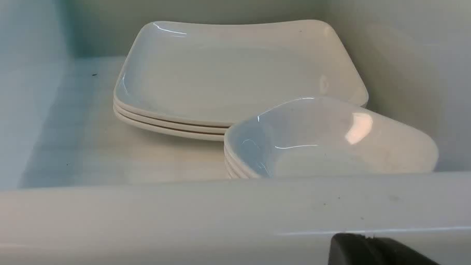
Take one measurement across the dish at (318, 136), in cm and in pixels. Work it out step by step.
Real size ~ 12.9 cm
Opposite edges: (225, 138), (426, 134)
Apparent size = sqrt((426 - 225)**2 + (138 - 134)**2) = 201 px
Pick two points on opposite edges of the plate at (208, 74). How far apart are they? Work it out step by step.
Real size ~ 23.1 cm
Opposite edges: (119, 74), (357, 72)
Apparent size = sqrt((357 - 119)**2 + (74 - 72)**2) = 238 px
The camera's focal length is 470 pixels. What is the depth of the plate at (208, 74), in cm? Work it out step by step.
Distance = focal length * real size / apparent size = 470 * 23.1 / 238 = 45.6 cm
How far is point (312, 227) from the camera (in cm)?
13.9
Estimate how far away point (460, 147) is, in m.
0.339
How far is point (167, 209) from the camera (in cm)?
14.6
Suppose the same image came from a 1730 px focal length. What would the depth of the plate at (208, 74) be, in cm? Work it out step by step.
Distance = focal length * real size / apparent size = 1730 * 23.1 / 238 = 167.9 cm
